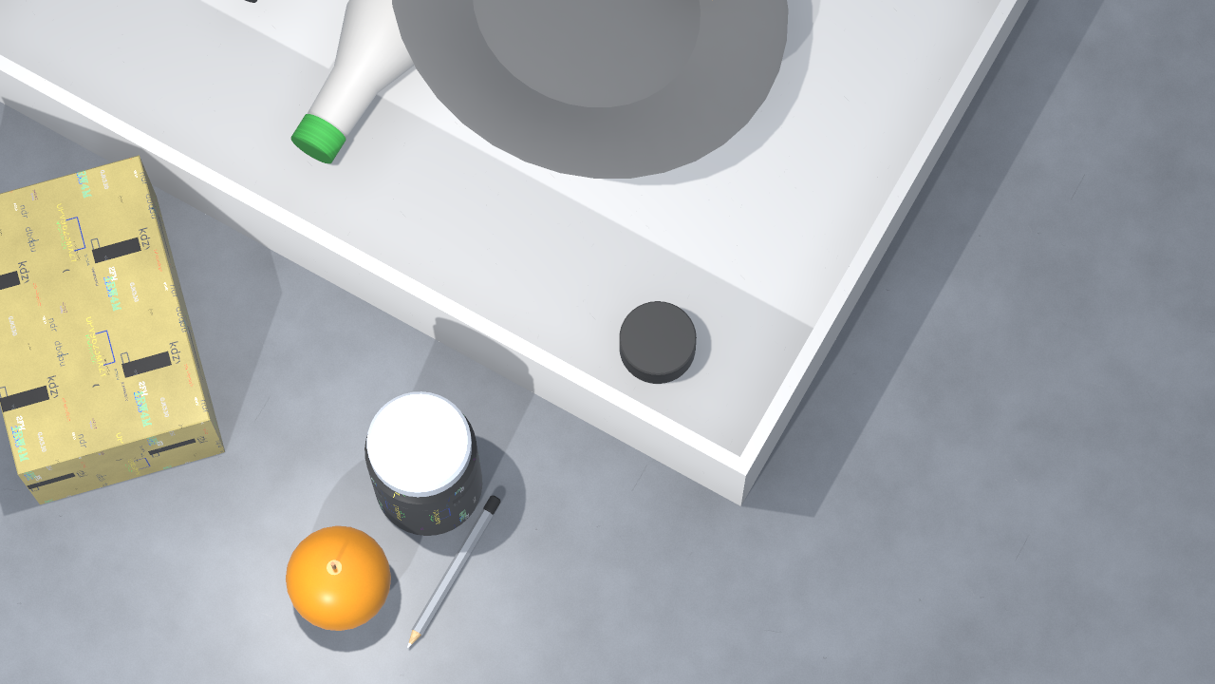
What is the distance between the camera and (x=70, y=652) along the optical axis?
74.32 inches

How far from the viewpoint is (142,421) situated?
6.070 ft

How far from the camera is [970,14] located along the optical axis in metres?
2.004

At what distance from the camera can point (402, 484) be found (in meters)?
1.808

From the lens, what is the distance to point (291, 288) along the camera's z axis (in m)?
1.954

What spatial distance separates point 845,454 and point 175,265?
1.430 feet

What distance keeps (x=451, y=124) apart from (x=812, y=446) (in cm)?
30.9

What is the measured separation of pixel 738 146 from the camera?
1.978 meters

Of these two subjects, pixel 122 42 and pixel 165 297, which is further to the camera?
pixel 122 42

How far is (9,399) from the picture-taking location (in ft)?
6.084

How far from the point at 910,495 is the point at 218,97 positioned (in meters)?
0.507

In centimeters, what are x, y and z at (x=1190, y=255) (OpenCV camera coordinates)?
(36.7, -5.5, 195.9)

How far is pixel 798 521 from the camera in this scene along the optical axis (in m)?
1.910

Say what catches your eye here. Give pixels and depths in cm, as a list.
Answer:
- pencil (454, 568): 189.5 cm
- jar (423, 464): 181.2 cm

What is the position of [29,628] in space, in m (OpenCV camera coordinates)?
(-0.351, 0.174, 1.892)

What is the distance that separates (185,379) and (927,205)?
1.575 feet
